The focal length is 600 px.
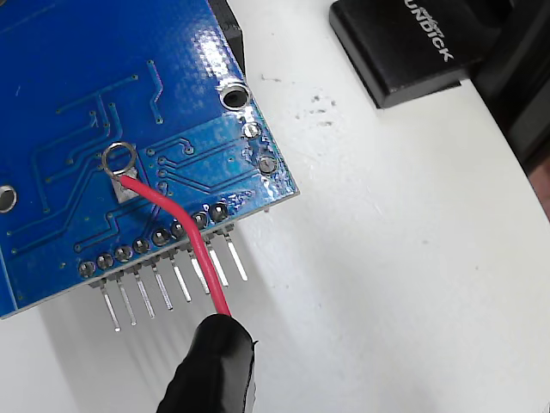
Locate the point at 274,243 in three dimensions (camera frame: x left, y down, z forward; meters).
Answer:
(0.006, 0.013, 0.228)

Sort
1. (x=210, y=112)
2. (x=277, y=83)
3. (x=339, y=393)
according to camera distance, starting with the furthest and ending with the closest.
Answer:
(x=277, y=83)
(x=339, y=393)
(x=210, y=112)

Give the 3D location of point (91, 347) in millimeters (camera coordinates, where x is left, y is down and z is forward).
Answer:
(78, 54, 215)

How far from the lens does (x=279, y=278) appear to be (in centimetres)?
22.4

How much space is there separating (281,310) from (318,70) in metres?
0.104

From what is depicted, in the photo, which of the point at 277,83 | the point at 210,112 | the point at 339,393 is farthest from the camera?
the point at 277,83

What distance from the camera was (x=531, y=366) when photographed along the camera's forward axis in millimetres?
213

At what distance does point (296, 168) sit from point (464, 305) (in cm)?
8.7

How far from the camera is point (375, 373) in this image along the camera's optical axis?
0.696 ft

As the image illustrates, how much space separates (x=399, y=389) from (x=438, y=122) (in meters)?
0.113

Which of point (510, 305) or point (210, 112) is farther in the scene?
point (510, 305)

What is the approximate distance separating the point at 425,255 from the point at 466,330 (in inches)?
1.35

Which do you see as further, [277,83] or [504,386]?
[277,83]

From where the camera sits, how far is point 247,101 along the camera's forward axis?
6.17 inches

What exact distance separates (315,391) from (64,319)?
0.103m

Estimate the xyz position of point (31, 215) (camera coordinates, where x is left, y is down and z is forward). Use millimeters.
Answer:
(70, 2, 145)

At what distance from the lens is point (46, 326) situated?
21.7 cm

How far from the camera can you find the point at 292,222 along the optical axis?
23.0 cm

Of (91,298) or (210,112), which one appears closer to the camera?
(210,112)

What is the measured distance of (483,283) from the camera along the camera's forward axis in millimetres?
223

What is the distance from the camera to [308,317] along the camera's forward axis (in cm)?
21.9

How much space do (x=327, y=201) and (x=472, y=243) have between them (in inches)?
2.39

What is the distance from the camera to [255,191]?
147 millimetres
